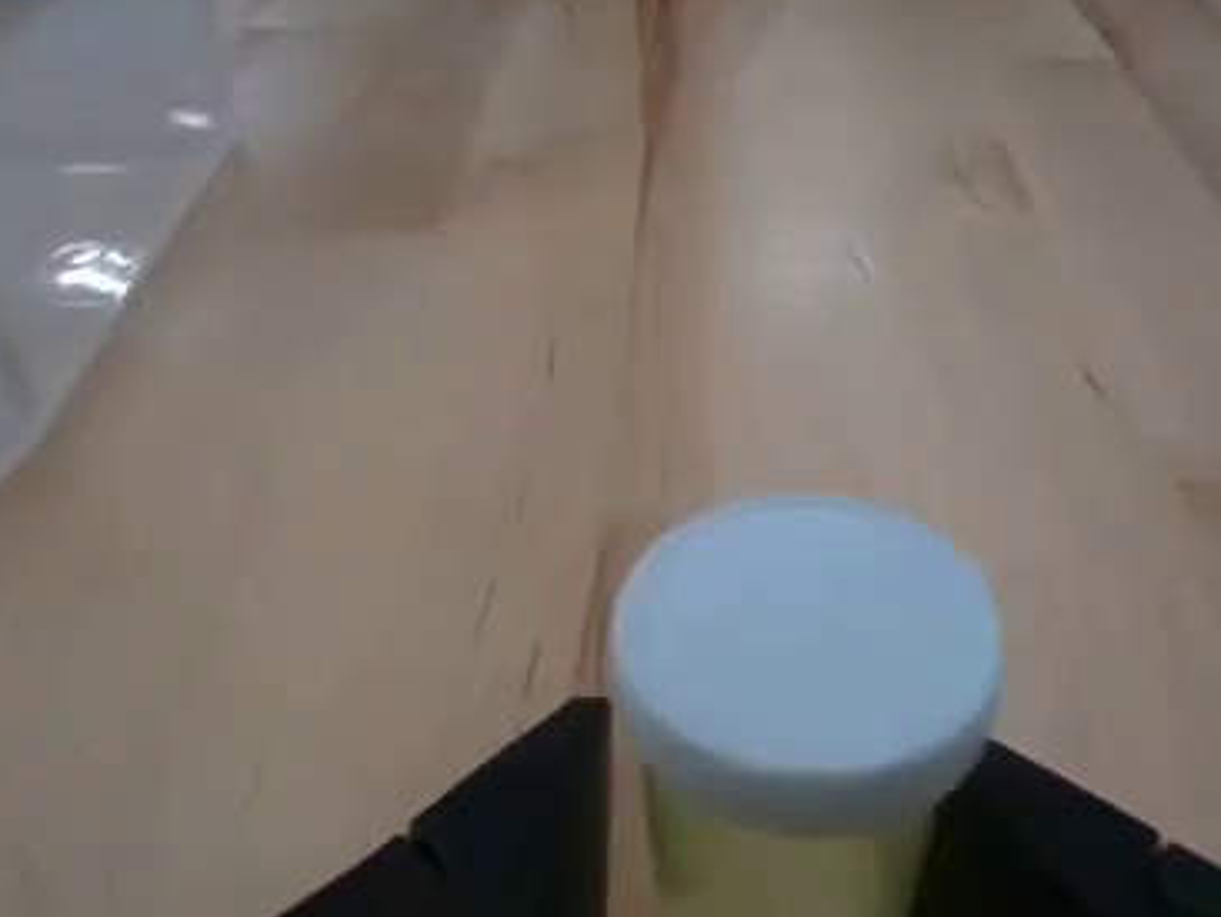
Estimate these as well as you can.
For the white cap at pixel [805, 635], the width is 2.7 cm.
